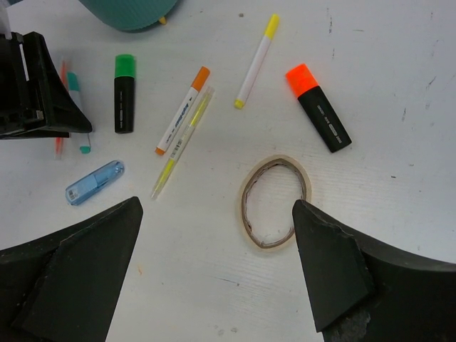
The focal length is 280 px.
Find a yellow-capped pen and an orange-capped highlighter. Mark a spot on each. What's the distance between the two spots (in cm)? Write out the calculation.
Yellow-capped pen: at (273, 24), depth ≈ 33.8 cm
Orange-capped highlighter: at (315, 105), depth ≈ 30.3 cm
Gap in the image plane ≈ 11.5 cm
Depth gap = 33.8 - 30.3 = 3.5 cm
Distance = √(gap in the image plane² + depth gap²) = √(11.5² + 3.5²) = 12.0 cm
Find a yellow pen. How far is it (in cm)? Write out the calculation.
Pixel: (203, 103)
Edge pixels: (152, 197), (212, 87)
Apparent span = √((212 - 152)² + (197 - 87)²) = 125 px
Actual span ≈ 15.3 cm
Distance = focal length × actual span / apparent span = 280 × 15.3 / 125 = 34.3 cm
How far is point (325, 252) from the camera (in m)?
0.103
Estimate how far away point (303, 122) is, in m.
0.318
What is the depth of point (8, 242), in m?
0.384
